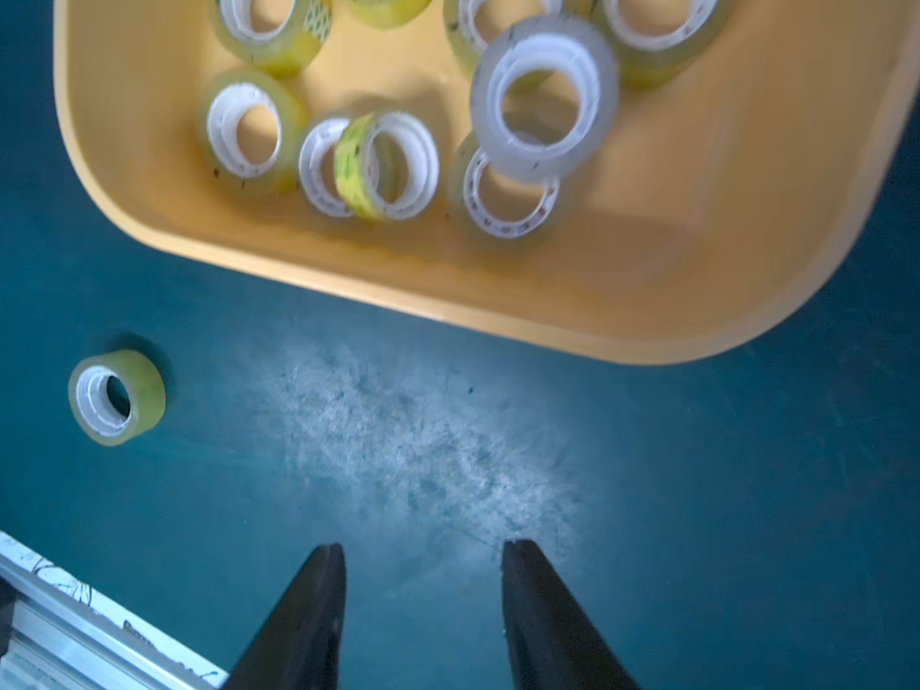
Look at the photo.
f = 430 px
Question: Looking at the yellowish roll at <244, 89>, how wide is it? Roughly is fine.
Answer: Approx. 47 mm.

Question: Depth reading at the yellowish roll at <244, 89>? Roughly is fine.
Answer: Approx. 186 mm.

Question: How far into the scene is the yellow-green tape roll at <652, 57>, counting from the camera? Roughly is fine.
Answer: Approx. 146 mm.

